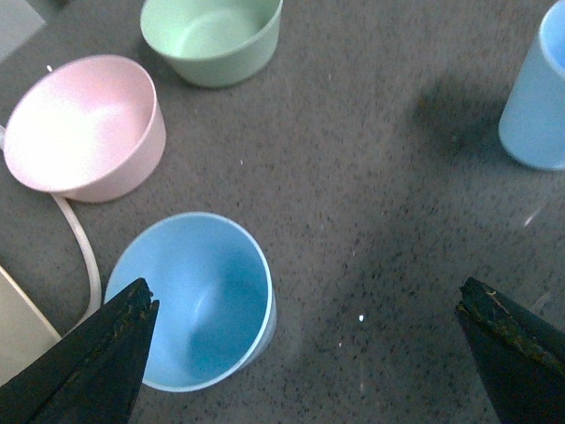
How far is the pink bowl at x=86, y=136 beyond where the jaws currently end, along the gripper axis? -> 22.9 centimetres ahead.
How far must I push the gripper forward so the fingertips line up with the green bowl at x=211, y=24? -> Roughly 31.6 centimetres ahead of the tips.
Tell me the sideways offset of the pink bowl at x=86, y=136 relative to the end effector. -> Close to 16.3 centimetres to the left.
Is the green bowl at x=211, y=24 located on the left relative to the gripper in this image? True or false? -> true
How far is the blue cup at x=203, y=265 displaced sideways from the gripper fingers? -> Just about 4.6 centimetres to the left.
